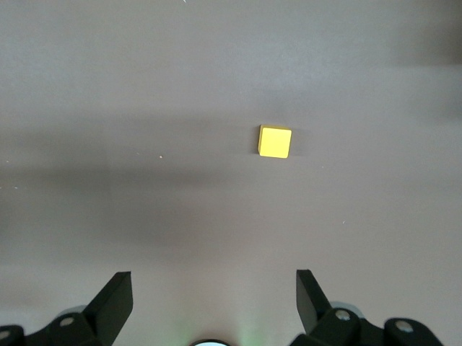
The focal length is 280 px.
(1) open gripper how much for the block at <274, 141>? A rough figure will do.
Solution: 0.05m
